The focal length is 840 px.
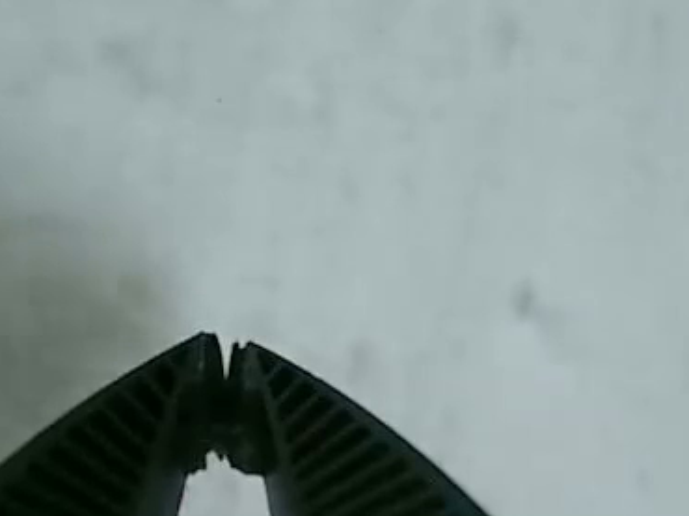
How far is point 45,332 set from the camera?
13.7cm

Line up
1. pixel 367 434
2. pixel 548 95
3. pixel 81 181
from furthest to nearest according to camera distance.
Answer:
pixel 548 95, pixel 81 181, pixel 367 434

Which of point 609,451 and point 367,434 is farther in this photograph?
point 609,451

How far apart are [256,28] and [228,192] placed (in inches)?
1.23

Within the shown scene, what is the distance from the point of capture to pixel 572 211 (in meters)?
0.184

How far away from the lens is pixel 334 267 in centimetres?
15.9

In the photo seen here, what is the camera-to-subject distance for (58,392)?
0.136 metres

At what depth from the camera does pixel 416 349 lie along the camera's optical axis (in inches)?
6.51

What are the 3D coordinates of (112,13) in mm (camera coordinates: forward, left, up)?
(144, 40, 43)

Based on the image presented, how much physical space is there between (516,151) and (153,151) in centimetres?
7.7

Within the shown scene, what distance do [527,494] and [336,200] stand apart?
72 mm

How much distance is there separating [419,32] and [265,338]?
0.069 metres

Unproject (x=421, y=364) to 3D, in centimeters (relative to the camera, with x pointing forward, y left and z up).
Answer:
(16.6, -1.5, -2.1)

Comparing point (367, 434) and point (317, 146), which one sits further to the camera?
point (317, 146)

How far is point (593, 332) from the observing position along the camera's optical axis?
0.184 meters

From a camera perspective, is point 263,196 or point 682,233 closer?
point 263,196

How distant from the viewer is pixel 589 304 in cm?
18.4

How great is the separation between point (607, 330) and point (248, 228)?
0.276 feet

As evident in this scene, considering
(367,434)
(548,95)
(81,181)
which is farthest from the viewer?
(548,95)

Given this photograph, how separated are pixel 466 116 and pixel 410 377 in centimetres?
5.4

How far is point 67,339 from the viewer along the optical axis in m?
0.138

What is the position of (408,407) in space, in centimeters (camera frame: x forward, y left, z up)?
(16.4, -1.2, -2.9)

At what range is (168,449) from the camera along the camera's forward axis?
106 millimetres
